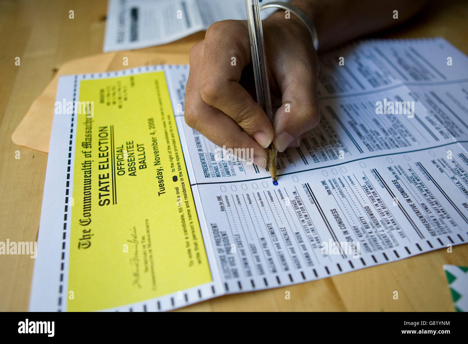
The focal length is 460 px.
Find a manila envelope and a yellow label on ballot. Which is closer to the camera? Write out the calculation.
Manila envelope: pixel (90, 64), depth ~ 44.5 cm
Yellow label on ballot: pixel (131, 199), depth ~ 32.8 cm
Depths: 32.8 < 44.5
Closer to the camera: yellow label on ballot
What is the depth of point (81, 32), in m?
0.489
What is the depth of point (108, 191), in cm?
33.2
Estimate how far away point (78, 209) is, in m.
0.321
